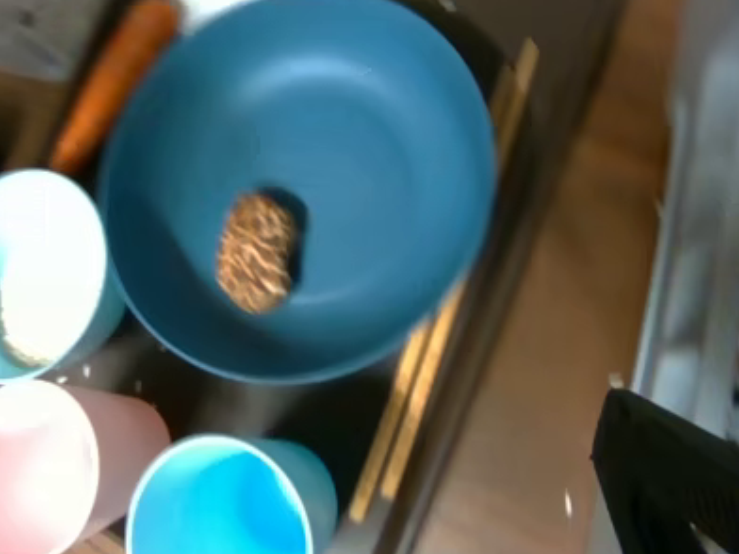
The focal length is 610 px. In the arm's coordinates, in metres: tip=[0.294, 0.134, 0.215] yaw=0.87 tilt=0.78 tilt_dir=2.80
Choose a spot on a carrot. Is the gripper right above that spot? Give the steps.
Carrot: at (146, 32)
Going straight down, the gripper lands at: (433, 418)
Offset right in the image ≈ -0.159 m
Offset up in the image ≈ 0.226 m
Image right, in the arm's axes = (cos(yaw), sin(yaw)) = (cos(0.87), sin(0.87)) = (0.645, 0.764)
Image up, in the arm's axes = (-sin(yaw), cos(yaw)) = (-0.764, 0.645)
Move = offset right × image right + offset up × image up = -0.159 × (0.645, 0.764) + 0.226 × (-0.764, 0.645) = (-0.275, 0.024) m
Target = tip + move = (0.294, 0.134) + (-0.275, 0.024) = (0.019, 0.158) m
Length of the move = √((-0.275)² + 0.024²) = 0.276 m
Lined up (within 0.02 m)? 0.276 ≥ 0.02, so no
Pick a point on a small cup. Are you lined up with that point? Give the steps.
Small cup: at (29, 213)
Going straight down, the gripper lands at: (433, 418)
Offset right in the image ≈ -0.226 m
Offset up in the image ≈ 0.113 m
Image right, in the arm's axes = (cos(yaw), sin(yaw)) = (cos(0.87), sin(0.87)) = (0.645, 0.764)
Image up, in the arm's axes = (-sin(yaw), cos(yaw)) = (-0.764, 0.645)
Move = offset right × image right + offset up × image up = -0.226 × (0.645, 0.764) + 0.113 × (-0.764, 0.645) = (-0.232, -0.100) m
Target = tip + move = (0.294, 0.134) + (-0.232, -0.100) = (0.062, 0.034) m
Length of the move = √((-0.232)² + (-0.100)²) = 0.253 m
Lined up (within 0.02 m)? 0.253 ≥ 0.02, so no
